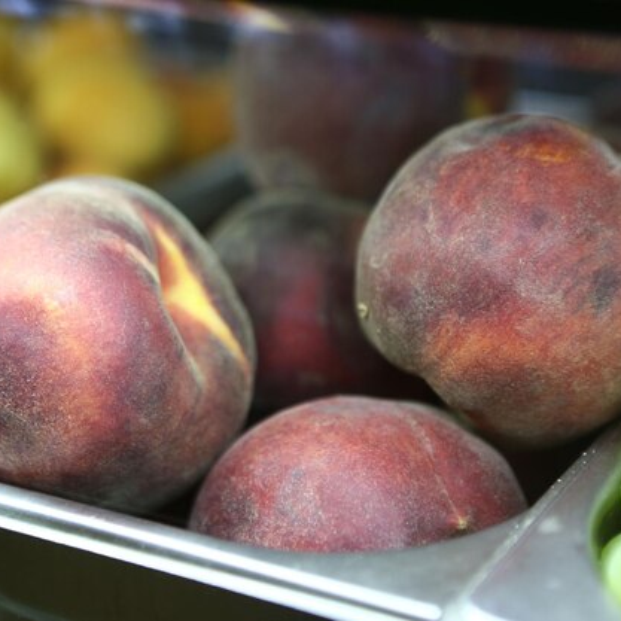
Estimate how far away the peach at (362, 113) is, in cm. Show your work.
Edge pixels: (234, 108), (462, 108)
Real size: about 7.2 cm
Apparent size = 462 - 234 = 228 px
Focal length: about 1590 px
Distance = focal length * real size / apparent size = 1590 * 7.2 / 228 = 50.2 cm
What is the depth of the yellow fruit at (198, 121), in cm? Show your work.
Edge pixels: (195, 71), (195, 159)
Real size: about 3.2 cm
Apparent size = 159 - 71 = 88 px
Distance = focal length * real size / apparent size = 1590 * 3.2 / 88 = 57.8 cm
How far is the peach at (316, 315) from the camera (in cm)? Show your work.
Edge pixels: (280, 190), (333, 395)
Real size: about 5.4 cm
Apparent size = sqrt((333 - 280)^2 + (395 - 190)^2) = 212 px
Distance = focal length * real size / apparent size = 1590 * 5.4 / 212 = 40.5 cm
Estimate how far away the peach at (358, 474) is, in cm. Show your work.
Edge pixels: (192, 506), (527, 506)
Real size: about 7.0 cm
Apparent size = 527 - 192 = 335 px
Distance = focal length * real size / apparent size = 1590 * 7.0 / 335 = 33.2 cm
